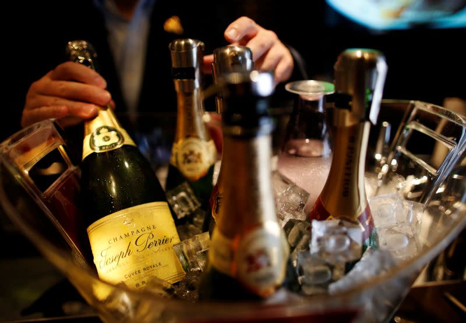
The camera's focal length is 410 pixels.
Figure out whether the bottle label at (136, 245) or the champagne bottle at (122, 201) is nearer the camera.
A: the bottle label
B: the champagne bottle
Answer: A
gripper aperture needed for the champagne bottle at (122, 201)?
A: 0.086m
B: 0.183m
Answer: A
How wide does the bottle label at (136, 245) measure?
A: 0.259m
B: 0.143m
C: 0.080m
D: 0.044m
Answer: C
